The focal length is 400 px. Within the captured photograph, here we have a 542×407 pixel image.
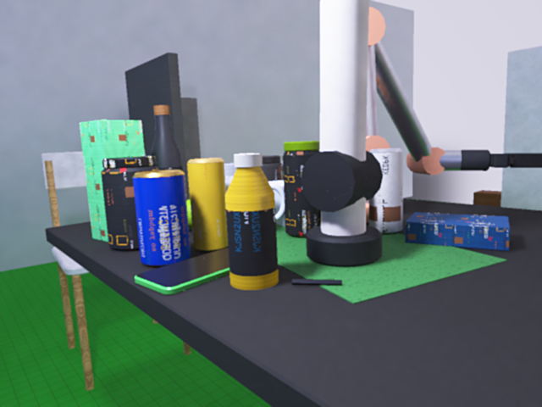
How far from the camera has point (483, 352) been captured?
285 millimetres

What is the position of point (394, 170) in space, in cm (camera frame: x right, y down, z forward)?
(18.9, -5.0, 61.3)

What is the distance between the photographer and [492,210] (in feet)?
2.608

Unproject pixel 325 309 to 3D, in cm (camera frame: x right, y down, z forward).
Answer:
(5.0, 9.8, 36.7)

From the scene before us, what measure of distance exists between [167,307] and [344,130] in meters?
0.278

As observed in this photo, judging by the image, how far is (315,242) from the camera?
49.4 centimetres

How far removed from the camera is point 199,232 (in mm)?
573

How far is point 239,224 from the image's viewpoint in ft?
1.363

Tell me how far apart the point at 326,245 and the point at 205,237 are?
0.184m

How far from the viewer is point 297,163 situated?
611 mm

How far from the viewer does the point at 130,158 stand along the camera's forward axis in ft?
1.915

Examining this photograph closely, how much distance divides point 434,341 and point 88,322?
6.745 feet

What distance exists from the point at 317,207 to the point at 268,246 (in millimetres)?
100

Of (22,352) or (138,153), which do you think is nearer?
(138,153)

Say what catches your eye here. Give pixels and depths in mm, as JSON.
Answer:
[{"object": "can", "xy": [389, 194], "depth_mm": 618}, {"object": "box", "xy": [458, 231], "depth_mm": 542}, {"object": "phone", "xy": [186, 273], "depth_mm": 463}]

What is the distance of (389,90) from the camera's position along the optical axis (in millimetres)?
755

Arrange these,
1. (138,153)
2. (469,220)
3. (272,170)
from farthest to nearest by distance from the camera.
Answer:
(272,170), (138,153), (469,220)

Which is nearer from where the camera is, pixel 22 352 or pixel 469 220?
pixel 469 220
